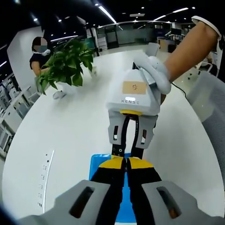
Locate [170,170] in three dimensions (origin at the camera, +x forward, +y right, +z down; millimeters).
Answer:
(190, 145, 153)

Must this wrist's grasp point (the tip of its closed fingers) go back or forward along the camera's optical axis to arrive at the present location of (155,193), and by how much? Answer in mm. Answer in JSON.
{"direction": "back", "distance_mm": 75}

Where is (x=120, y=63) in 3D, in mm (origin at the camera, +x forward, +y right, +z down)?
(896, 70, -486)

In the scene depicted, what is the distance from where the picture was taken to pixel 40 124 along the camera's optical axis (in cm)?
48.0

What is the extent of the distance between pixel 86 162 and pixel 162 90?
28.4 centimetres

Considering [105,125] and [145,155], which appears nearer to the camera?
[145,155]

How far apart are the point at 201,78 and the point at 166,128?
10.75 inches

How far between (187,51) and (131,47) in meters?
5.939

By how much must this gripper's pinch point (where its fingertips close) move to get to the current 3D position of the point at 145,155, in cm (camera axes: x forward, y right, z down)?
(13.3, 7.0, 6.0)

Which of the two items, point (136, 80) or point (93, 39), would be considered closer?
point (136, 80)

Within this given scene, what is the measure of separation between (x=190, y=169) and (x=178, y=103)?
27.5cm

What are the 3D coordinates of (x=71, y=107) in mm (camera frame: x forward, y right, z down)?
(509, -226, -29)

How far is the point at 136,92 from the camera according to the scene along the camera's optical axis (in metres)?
0.104

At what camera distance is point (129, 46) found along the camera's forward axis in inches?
198.69

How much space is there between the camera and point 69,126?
405 millimetres

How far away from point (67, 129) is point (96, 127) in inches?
5.45

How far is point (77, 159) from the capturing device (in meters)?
0.283

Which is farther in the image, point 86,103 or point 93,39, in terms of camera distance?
point 93,39

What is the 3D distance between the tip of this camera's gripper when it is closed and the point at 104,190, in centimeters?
7.1

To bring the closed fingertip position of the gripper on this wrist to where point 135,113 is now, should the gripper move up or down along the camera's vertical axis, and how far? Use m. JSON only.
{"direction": "up", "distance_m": 0.057}

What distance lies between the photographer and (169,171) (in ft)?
0.623

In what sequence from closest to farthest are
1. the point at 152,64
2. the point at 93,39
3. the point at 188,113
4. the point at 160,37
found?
1. the point at 152,64
2. the point at 188,113
3. the point at 93,39
4. the point at 160,37

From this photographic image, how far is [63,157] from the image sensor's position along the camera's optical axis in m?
0.297

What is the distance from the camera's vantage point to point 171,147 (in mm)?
237

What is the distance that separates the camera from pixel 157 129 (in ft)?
0.961

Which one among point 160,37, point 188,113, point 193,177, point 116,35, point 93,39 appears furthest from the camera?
point 116,35

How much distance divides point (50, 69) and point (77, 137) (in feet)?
1.307
